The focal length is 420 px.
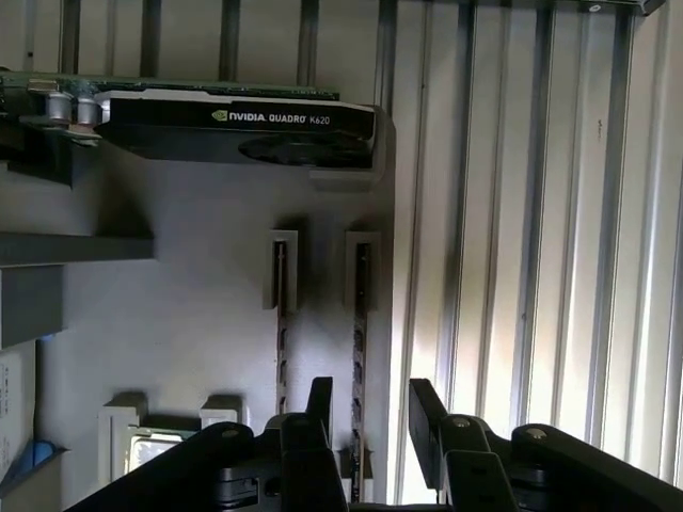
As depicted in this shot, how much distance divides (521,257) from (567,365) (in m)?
0.06

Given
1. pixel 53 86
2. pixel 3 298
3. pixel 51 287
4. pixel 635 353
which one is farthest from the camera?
pixel 635 353

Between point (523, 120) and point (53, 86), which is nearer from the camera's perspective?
point (53, 86)

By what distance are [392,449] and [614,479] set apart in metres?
0.14

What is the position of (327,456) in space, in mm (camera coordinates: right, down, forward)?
(-3, 43, 92)

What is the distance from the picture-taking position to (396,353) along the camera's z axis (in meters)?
0.21

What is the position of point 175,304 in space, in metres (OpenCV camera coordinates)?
(-0.081, 0.021, 0.204)

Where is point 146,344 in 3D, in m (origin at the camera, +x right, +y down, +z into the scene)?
(-0.095, 0.041, 0.204)

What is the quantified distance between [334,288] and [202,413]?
0.09m

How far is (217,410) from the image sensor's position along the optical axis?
0.641ft

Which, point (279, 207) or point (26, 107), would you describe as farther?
point (279, 207)

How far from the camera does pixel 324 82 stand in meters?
0.21

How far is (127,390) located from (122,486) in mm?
137

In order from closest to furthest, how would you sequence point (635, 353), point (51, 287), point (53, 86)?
point (53, 86)
point (51, 287)
point (635, 353)

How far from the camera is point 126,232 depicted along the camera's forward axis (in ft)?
0.66

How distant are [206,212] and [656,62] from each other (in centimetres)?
23.8

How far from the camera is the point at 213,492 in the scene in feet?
0.32

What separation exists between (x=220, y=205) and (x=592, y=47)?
0.661 feet

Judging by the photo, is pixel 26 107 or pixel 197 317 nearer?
pixel 26 107

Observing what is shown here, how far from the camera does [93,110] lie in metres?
0.14

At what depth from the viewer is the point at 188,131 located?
5.25 inches

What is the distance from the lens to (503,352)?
0.21m

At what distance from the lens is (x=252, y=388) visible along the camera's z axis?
20.6cm
